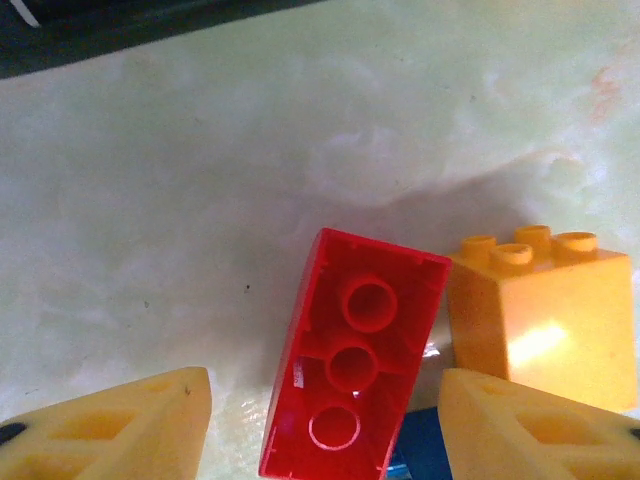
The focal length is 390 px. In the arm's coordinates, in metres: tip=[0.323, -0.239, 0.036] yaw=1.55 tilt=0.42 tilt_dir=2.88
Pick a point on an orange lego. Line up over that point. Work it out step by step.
Orange lego: pixel (539, 311)
Spot straight below the gripper: (324, 361)
Gap right in the image ≈ 0.048 m
Gap up in the image ≈ 0.014 m
Image right, in the arm's axes = (cos(yaw), sin(yaw)) = (cos(1.55), sin(1.55)) = (0.021, 1.000)
Image up, in the arm's axes = (-sin(yaw), cos(yaw)) = (-1.000, 0.021)
Move = gap right * image right + gap up * image up = 0.048 * (0.021, 1.000) + 0.014 * (-1.000, 0.021) = (-0.013, 0.048) m
Goal = tip + move = (0.323, -0.239) + (-0.013, 0.048) = (0.310, -0.191) m
Length of the move = sqrt((-0.013)^2 + 0.048^2) = 0.050 m
Lined up before the move (within 0.02 m)? 0.050 >= 0.02, so no
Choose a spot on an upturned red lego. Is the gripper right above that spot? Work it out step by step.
Upturned red lego: pixel (355, 350)
Spot straight below the gripper: (324, 361)
Gap right in the image ≈ 0.008 m
Gap up in the image ≈ 0.001 m
Image right, in the arm's axes = (cos(yaw), sin(yaw)) = (cos(1.55), sin(1.55)) = (0.021, 1.000)
Image up, in the arm's axes = (-sin(yaw), cos(yaw)) = (-1.000, 0.021)
Move = gap right * image right + gap up * image up = 0.008 * (0.021, 1.000) + 0.001 * (-1.000, 0.021) = (-0.001, 0.008) m
Goal = tip + move = (0.323, -0.239) + (-0.001, 0.008) = (0.322, -0.231) m
Length of the move = sqrt((-0.001)^2 + 0.008^2) = 0.008 m
Lined up (within 0.02 m)? 0.008 < 0.02, so yes
